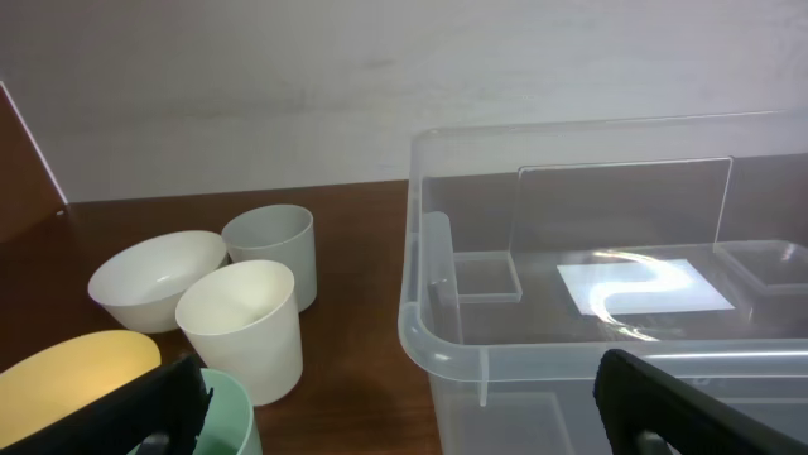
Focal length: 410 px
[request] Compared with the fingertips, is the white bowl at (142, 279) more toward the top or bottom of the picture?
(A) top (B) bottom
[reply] (A)
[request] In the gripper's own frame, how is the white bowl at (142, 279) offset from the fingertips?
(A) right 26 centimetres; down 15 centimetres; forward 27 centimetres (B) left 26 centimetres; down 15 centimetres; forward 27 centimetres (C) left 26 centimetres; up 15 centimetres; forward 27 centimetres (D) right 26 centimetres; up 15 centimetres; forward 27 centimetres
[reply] (B)
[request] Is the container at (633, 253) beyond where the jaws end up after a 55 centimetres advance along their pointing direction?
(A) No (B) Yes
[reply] (A)
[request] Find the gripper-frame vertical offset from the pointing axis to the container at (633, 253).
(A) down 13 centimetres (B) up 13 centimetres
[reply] (A)
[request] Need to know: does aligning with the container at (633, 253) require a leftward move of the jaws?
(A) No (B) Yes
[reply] (A)
